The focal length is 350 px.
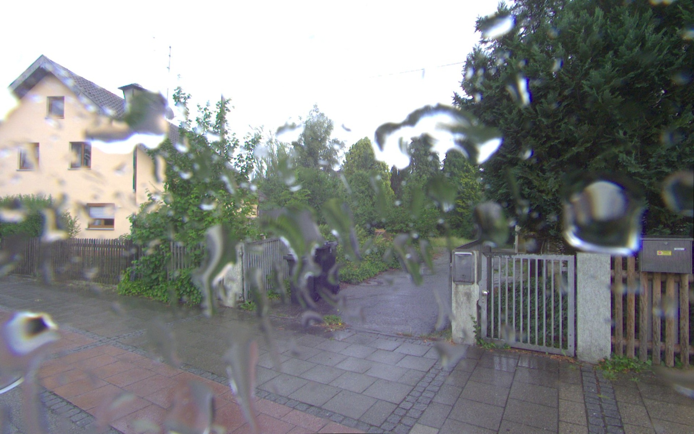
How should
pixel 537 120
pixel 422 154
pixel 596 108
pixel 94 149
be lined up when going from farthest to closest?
pixel 422 154 → pixel 94 149 → pixel 537 120 → pixel 596 108

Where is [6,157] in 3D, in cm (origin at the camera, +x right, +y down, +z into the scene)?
(-1570, -292, 1634)

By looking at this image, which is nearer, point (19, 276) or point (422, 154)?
point (19, 276)

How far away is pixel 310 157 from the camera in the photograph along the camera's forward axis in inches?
1684

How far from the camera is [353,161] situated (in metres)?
32.0

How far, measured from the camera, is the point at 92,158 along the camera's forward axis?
1784cm

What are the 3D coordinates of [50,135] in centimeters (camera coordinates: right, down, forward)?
(-1351, -385, 1614)

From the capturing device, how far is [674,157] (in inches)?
127

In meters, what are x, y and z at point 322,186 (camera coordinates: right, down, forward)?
(-1.01, -1.42, 14.26)

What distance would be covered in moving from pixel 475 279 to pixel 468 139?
2054 millimetres

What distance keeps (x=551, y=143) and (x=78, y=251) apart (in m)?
10.1

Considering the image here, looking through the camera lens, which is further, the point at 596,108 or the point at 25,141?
the point at 25,141

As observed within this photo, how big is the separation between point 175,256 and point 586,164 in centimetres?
684

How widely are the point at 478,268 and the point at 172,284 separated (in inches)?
217

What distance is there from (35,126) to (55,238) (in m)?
10.6

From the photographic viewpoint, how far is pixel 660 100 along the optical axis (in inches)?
126

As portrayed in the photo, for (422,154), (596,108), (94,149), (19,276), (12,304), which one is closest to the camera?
(596,108)

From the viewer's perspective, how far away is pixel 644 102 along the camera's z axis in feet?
10.9

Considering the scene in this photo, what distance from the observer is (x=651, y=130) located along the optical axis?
3458mm

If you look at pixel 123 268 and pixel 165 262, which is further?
pixel 123 268

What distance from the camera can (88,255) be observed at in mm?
8534

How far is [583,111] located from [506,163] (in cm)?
92

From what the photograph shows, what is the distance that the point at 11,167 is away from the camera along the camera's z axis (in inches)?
642
